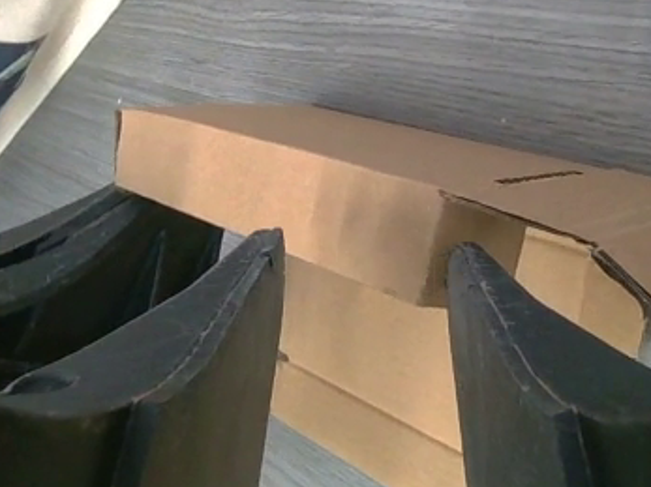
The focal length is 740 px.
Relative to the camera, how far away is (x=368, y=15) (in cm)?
25.9

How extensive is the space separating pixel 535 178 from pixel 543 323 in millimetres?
90

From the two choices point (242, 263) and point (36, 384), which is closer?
point (36, 384)

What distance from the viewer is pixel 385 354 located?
276 millimetres

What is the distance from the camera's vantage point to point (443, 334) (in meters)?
0.256

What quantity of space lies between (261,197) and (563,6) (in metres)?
0.104

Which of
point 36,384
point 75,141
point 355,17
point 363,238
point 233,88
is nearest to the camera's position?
point 36,384

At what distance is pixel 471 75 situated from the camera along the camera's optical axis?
0.232 m

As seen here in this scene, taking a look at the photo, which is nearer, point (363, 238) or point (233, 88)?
point (363, 238)

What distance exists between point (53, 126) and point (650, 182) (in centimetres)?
36.9

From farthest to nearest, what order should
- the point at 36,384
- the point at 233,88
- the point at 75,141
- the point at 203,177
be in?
1. the point at 75,141
2. the point at 233,88
3. the point at 203,177
4. the point at 36,384

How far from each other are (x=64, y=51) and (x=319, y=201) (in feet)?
0.982

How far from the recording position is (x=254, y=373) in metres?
0.122

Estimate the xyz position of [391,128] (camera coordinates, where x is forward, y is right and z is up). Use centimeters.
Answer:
(24.3, 2.2, 3.9)

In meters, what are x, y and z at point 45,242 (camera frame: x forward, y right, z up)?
(0.228, -0.084, 0.001)

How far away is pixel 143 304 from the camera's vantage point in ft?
0.787

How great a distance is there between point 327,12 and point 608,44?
0.115 m

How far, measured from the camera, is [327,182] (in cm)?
17.3

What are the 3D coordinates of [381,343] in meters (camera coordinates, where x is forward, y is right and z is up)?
(0.277, 0.021, -0.037)

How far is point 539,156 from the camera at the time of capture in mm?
216

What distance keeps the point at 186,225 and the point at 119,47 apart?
0.594ft

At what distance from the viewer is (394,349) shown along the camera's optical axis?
0.273 metres
